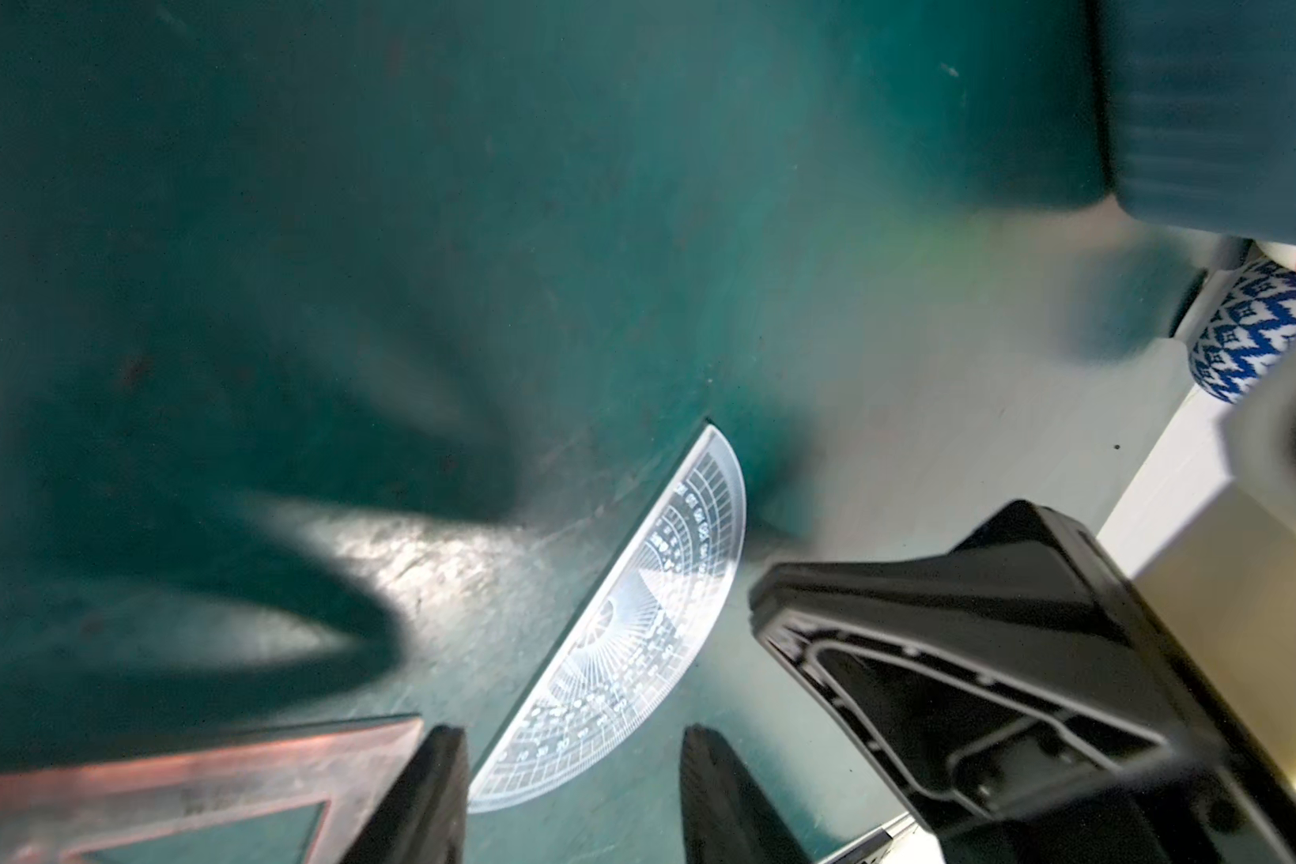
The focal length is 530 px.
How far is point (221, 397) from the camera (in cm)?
6.8
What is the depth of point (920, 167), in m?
0.133
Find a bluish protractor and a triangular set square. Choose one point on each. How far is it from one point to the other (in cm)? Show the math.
Bluish protractor: at (648, 624), depth ~ 14.4 cm
Triangular set square: at (73, 822), depth ~ 7.8 cm
Gap in the image plane ~ 9.4 cm
Depth gap = 14.4 - 7.8 = 6.6 cm
Straight-line distance = sqrt(gap in the image plane**2 + depth gap**2) = sqrt(9.4**2 + 6.6**2) = 11.5 cm
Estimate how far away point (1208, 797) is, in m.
0.115
